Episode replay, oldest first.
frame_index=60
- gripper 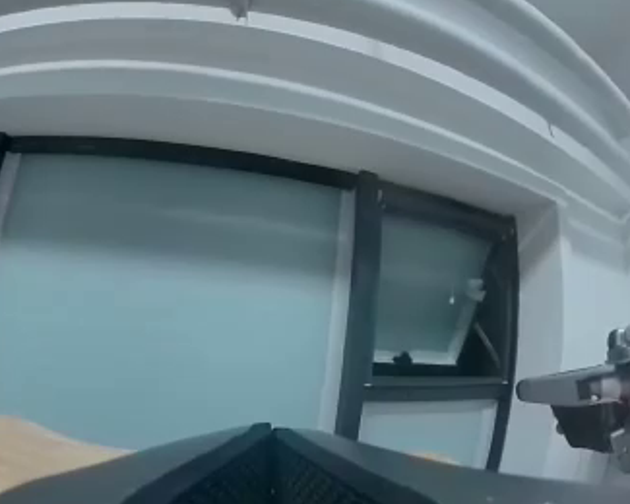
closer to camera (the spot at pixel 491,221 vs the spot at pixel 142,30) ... The spot at pixel 142,30.
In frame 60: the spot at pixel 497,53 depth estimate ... 876 mm.
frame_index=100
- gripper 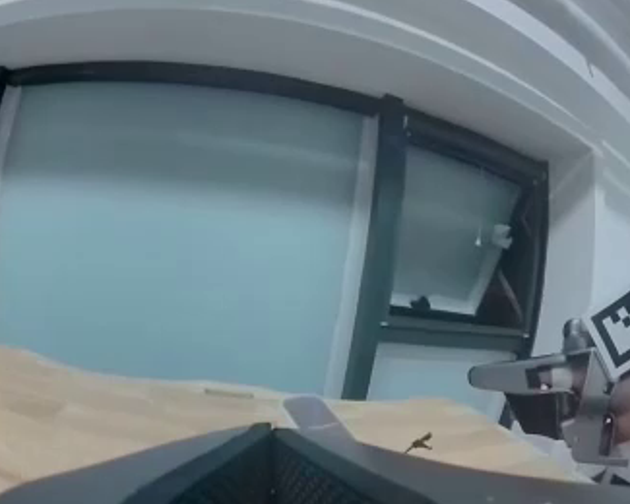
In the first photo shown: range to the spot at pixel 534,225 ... 1451 mm.
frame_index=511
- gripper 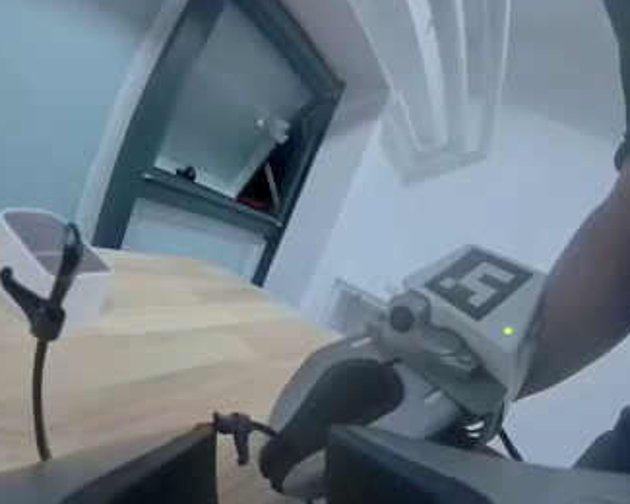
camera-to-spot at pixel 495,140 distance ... 2238 mm.
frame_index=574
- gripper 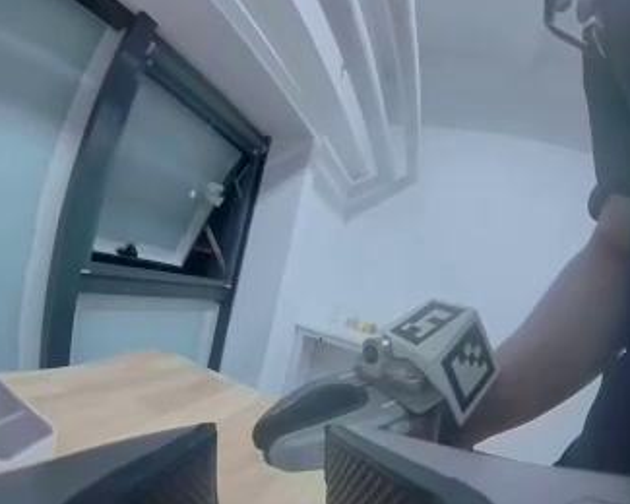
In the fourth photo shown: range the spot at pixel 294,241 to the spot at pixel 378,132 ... 943 mm.
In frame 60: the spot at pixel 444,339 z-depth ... 1702 mm.
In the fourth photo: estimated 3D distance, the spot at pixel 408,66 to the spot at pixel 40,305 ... 1718 mm.
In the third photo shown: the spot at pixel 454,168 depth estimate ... 2346 mm.
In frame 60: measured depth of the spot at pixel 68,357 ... 859 mm.
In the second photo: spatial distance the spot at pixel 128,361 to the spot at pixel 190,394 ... 564 mm.
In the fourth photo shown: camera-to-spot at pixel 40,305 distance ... 660 mm.
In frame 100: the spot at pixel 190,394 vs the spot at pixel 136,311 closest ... The spot at pixel 190,394.
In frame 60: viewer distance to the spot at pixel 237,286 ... 1132 mm.
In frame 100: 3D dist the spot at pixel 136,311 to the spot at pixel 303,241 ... 695 mm.
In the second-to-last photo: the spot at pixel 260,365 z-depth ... 359 mm.
